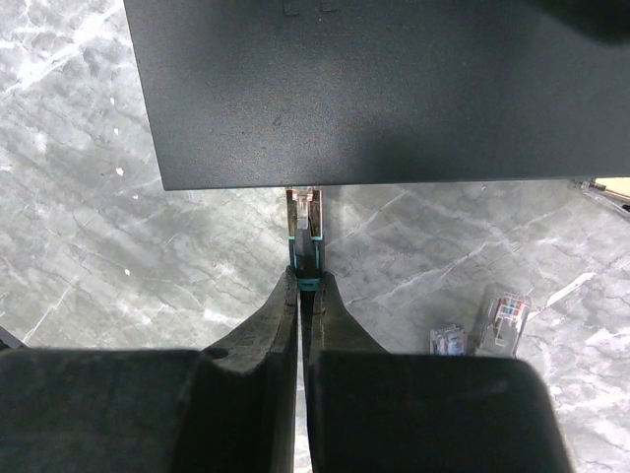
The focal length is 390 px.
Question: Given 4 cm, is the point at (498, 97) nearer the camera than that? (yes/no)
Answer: no

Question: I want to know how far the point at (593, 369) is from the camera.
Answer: around 14.4 cm

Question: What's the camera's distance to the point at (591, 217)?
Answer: around 12.5 cm

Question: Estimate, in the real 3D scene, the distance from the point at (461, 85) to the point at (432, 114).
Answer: around 0.9 cm

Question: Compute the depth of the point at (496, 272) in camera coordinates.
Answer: around 13.7 cm

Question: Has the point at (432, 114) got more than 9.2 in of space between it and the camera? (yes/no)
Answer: no

